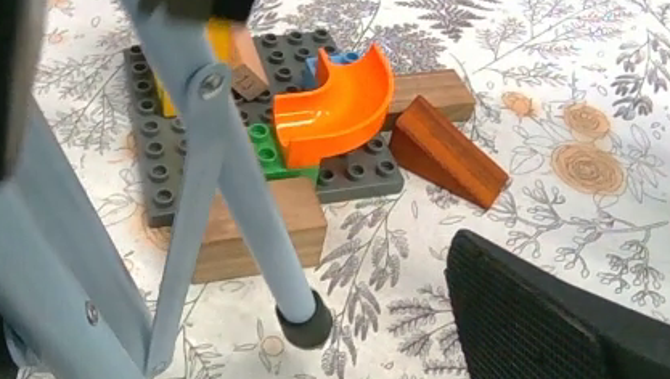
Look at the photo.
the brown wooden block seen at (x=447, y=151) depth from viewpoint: 363 mm
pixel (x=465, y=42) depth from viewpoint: 457 mm
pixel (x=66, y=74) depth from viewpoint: 381 mm
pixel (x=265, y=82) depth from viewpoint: 369 mm
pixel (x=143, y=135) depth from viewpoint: 347 mm
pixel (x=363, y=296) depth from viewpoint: 315 mm
